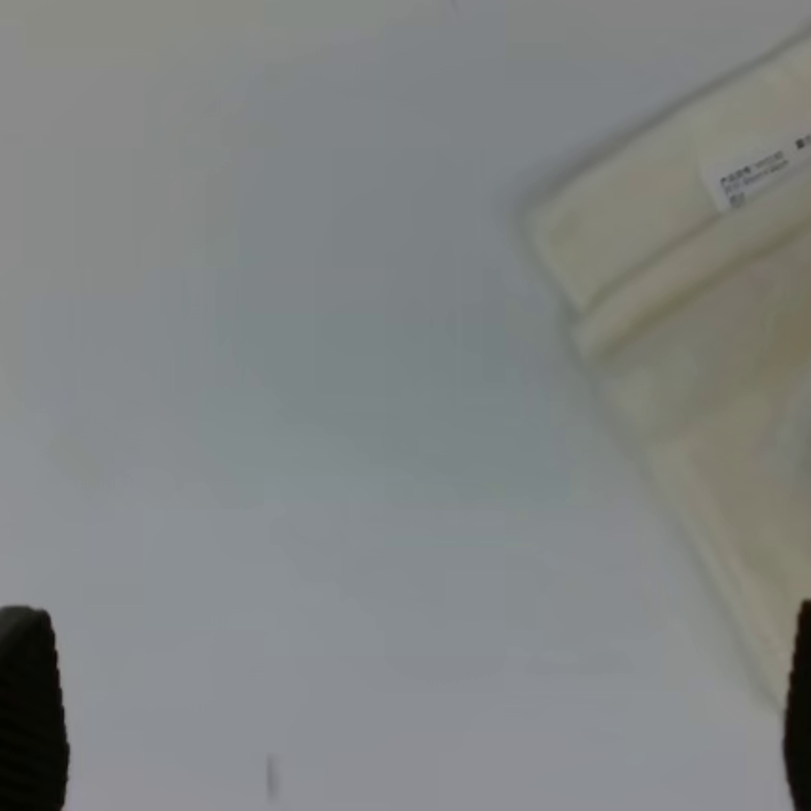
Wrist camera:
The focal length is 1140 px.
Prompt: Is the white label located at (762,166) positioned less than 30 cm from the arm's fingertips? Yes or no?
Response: yes

